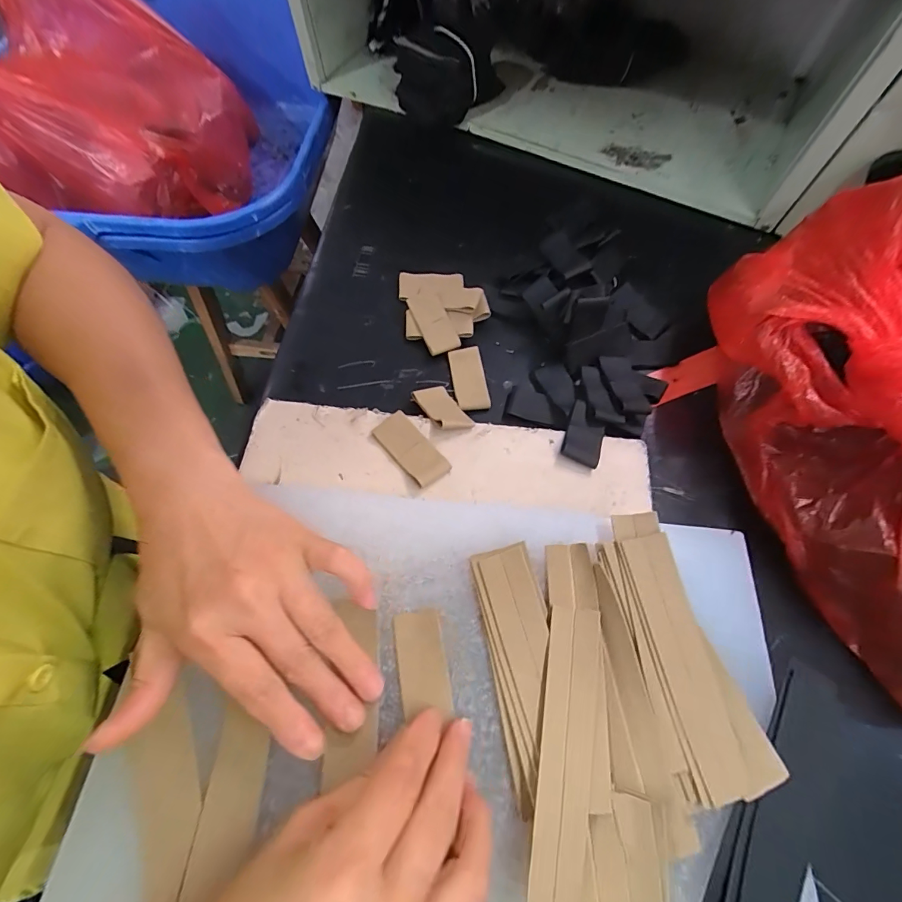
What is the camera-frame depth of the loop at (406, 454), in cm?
30.5
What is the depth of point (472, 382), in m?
0.353
